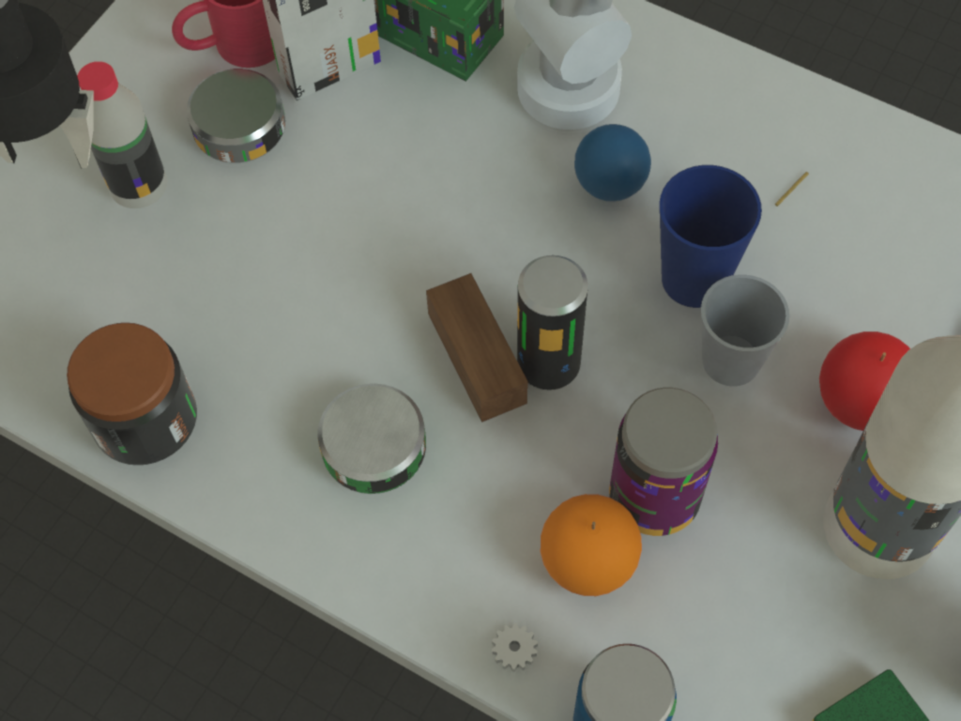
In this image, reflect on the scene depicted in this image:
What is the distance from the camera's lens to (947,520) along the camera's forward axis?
103.3cm

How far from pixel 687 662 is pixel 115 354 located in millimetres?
494

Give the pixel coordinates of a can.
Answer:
(236, 115)

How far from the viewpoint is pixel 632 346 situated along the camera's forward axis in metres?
1.233

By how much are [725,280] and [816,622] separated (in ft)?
0.900

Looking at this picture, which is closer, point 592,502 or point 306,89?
point 592,502

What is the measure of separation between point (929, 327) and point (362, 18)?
0.561 meters

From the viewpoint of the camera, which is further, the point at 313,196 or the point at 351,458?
the point at 313,196

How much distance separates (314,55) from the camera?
131.8 centimetres

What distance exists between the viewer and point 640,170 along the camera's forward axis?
49.43 inches

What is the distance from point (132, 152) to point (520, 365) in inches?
14.67

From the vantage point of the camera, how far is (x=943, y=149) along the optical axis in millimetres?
1320

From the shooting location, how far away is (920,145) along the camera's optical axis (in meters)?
1.322

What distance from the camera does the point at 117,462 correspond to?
46.92 inches

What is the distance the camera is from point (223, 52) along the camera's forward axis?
1.368 m

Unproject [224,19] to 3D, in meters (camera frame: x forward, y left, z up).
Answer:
(1.318, 0.229, 0.306)

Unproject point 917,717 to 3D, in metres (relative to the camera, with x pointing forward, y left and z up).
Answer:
(1.060, -0.315, -0.257)

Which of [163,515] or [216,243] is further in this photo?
[216,243]
